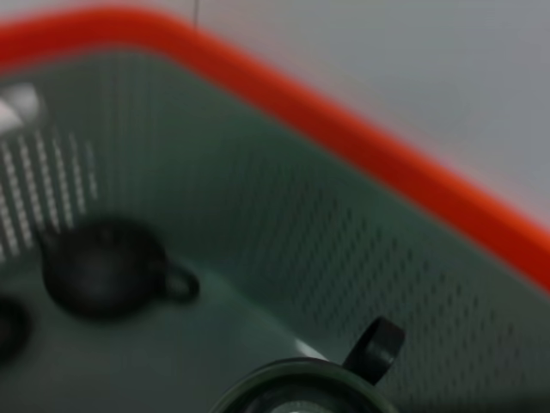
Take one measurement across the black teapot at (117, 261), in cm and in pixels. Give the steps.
Physical span ≈ 6.8 cm
Edge pixels: (112, 218), (125, 314)
Span in the image = √((125 − 112)² + (314 − 218)²) = 97 px
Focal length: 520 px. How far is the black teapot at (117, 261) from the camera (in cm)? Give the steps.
Depth = focal length × physical span ÷ span in the image = 520 × 6.8 ÷ 97 = 36.5 cm
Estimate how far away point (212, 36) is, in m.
0.305
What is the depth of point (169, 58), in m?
0.317
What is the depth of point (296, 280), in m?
0.362
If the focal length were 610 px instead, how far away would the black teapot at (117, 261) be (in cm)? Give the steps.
Depth = focal length × physical span ÷ span in the image = 610 × 6.8 ÷ 97 = 42.8 cm
